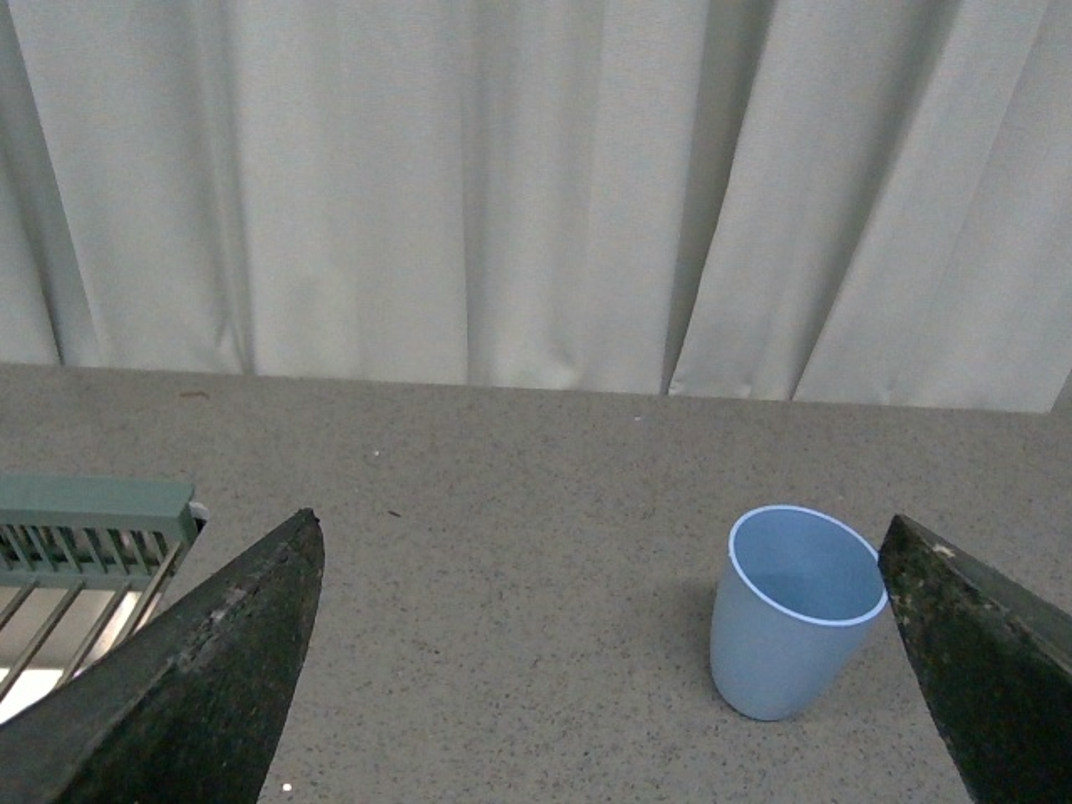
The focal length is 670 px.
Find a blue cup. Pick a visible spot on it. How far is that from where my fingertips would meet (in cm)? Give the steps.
Where the fingertips would meet: pixel (594, 553), depth ≈ 10.2 cm
Blue cup: pixel (801, 590), depth ≈ 38.9 cm
Ahead = object depth − fingertip depth = 38.9 − 10.2 = 28.7 cm
Right of the fingertips ≈ 14.6 cm
Down from the fingertips ≈ 8.3 cm
Straight-line distance = √(ahead² + right² + down²) = √(28.7² + 14.6² + 8.3²) = 33.3 cm
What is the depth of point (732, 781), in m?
0.353
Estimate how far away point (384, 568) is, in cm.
45.8
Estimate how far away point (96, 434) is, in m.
0.563
